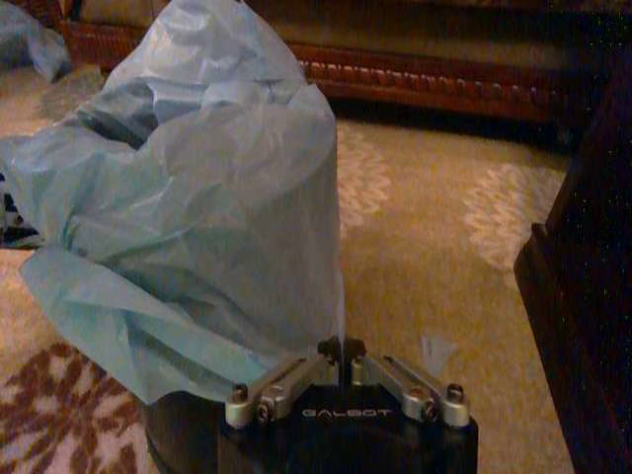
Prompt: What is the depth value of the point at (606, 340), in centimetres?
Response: From where the picture was taken, the point at (606, 340) is about 37.3 centimetres away.

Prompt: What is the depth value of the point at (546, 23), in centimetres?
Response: From where the picture was taken, the point at (546, 23) is about 67.0 centimetres away.

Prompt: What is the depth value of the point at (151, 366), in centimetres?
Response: From where the picture was taken, the point at (151, 366) is about 17.9 centimetres away.

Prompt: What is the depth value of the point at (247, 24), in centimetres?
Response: From where the picture was taken, the point at (247, 24) is about 27.8 centimetres away.

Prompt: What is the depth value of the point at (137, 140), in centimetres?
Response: From where the picture was taken, the point at (137, 140) is about 28.4 centimetres away.

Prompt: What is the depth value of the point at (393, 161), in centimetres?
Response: From where the picture was taken, the point at (393, 161) is about 78.0 centimetres away.

